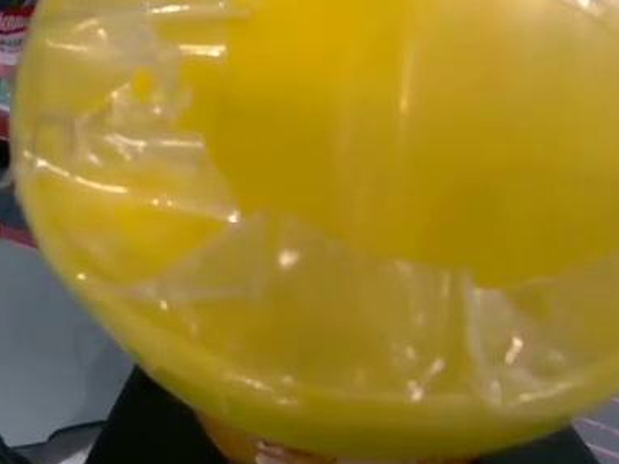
Work out how far the point at 38,350 is from the camera's viewpoint. Answer in a sentence.
The depth is 110.8 cm.
Camera distance of the point at 61,368? Tell me briefly.
108.7 cm or so.
Checking: how far is the point at 40,392 from my camera right now? Tell me briefly.
Roughly 107.3 cm.
What's the camera's distance to the point at 74,417? Answer in a sentence.
The camera is 105.1 cm from the point at 74,417.
Measure how far the point at 40,392 and the point at 74,417 are from each other. Tell me briefly.
Approximately 9.7 cm.
how far apart the point at 61,368 and the point at 38,350
Tell me briefly.
Roughly 7.2 cm in a straight line.
